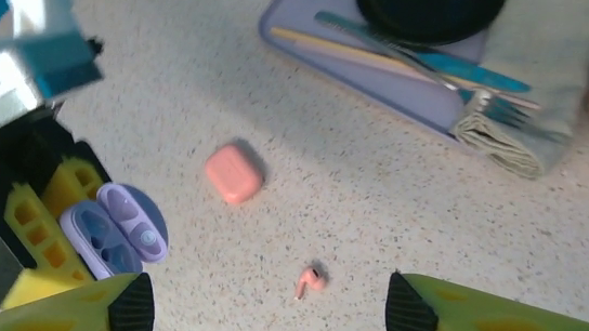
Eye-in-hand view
Q: Which side, left or right, should the arm veer to avoid clipping the folded cloth at (553, 36)?
a) left
b) right
A: a
Q: Which way must the camera pan, right or left, for the lilac charging case at (112, 228) to leave the frame without ever passing the middle?
a) right
b) left
A: a
